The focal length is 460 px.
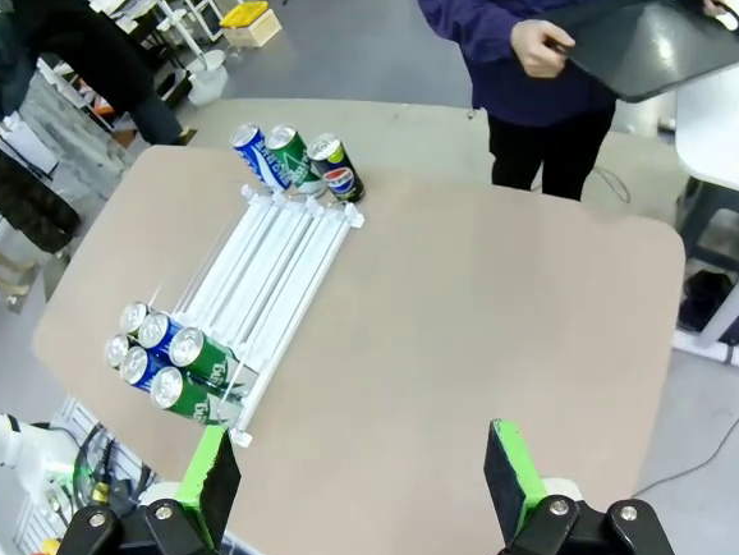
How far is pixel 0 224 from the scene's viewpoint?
3.327 metres

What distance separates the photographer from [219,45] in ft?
10.398

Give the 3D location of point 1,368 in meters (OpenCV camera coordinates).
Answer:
(-2.446, 0.594, 2.372)

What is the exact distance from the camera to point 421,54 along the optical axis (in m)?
2.308

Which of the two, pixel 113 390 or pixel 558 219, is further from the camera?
pixel 113 390

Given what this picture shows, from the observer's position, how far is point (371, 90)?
228.2 centimetres

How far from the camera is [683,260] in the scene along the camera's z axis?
20.28 inches

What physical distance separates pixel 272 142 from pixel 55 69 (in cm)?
333.3

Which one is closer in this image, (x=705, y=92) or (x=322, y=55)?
(x=705, y=92)

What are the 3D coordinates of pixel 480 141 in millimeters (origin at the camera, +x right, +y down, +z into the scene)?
(467, -578, 1886)

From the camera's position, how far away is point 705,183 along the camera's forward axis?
1.086m

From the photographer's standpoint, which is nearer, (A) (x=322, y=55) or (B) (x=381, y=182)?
(B) (x=381, y=182)

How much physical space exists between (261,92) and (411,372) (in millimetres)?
2484

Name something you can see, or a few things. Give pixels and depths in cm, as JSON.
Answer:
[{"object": "rack", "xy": [283, 256], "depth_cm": 72.7}]

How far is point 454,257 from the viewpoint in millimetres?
629

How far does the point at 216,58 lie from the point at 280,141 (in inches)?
108.26

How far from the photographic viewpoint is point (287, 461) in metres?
0.568

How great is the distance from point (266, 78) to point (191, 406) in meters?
2.591
